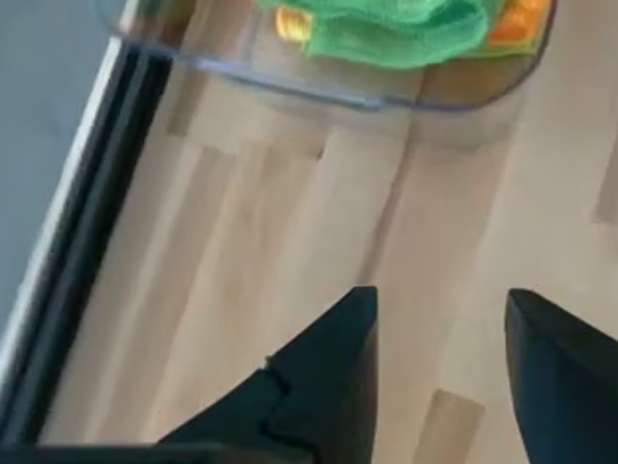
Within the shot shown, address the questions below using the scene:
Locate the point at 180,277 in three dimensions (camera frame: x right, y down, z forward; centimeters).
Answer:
(-6.4, 2.3, 33.8)

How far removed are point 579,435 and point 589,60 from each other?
255 millimetres

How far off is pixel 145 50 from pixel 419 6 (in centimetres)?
17.0

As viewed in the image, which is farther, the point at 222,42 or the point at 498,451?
the point at 222,42

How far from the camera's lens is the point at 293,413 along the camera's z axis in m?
0.066

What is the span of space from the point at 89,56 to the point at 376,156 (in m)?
1.198

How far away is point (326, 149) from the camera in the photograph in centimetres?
31.9

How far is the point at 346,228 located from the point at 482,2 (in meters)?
0.138

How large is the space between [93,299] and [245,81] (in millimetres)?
139

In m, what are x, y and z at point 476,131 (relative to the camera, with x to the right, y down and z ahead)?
(0.080, -0.048, 0.297)

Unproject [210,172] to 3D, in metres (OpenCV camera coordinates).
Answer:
(-0.050, -0.031, 0.338)

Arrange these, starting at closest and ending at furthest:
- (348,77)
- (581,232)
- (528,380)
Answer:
(528,380)
(581,232)
(348,77)

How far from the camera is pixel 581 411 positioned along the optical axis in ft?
0.234

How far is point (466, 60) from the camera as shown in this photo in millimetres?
301

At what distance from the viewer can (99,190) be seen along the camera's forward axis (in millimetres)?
342

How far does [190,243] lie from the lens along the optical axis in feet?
1.108

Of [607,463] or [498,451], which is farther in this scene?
[498,451]

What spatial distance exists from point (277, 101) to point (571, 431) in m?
0.274

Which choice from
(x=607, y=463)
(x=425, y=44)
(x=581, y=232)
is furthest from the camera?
(x=581, y=232)

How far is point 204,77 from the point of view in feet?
1.126

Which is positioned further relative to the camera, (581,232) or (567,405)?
(581,232)

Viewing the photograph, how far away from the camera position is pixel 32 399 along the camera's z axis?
0.345 meters

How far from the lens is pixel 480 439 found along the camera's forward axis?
0.285 m
